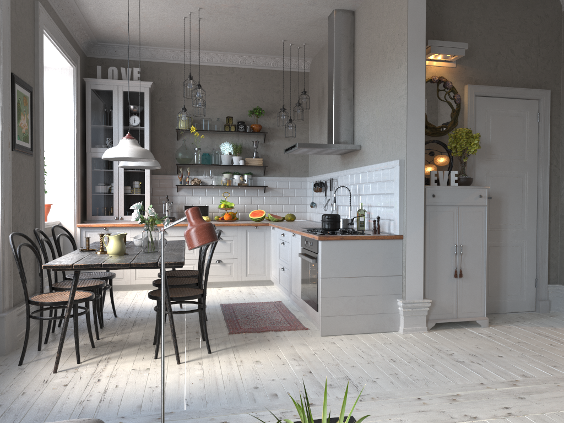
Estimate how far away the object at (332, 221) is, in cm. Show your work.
Opposite edges: (321, 222), (340, 222)
True size ≈ 17.2 cm
Size in pixels = 340 − 321 = 19 px
Focal length ≈ 490 px
Depth = focal length × true size / size in pixels = 490 × 17.2 / 19 = 443.6 cm
